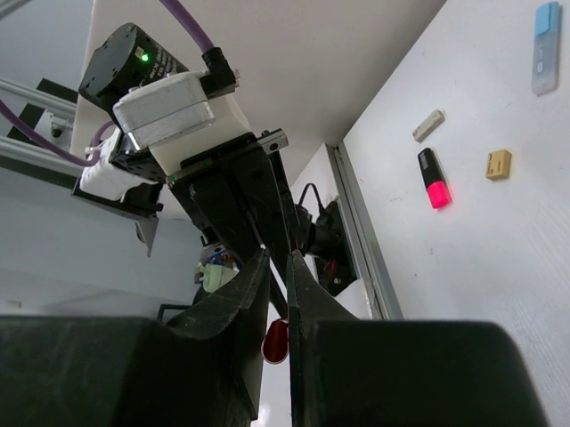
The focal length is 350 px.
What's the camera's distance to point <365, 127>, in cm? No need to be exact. 73 cm
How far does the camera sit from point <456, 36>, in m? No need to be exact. 0.56 m
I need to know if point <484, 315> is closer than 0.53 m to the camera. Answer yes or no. yes
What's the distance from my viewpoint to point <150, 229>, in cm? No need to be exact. 107 cm
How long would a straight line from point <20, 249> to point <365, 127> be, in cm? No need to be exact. 272 cm
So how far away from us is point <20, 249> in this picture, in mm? 2431 mm
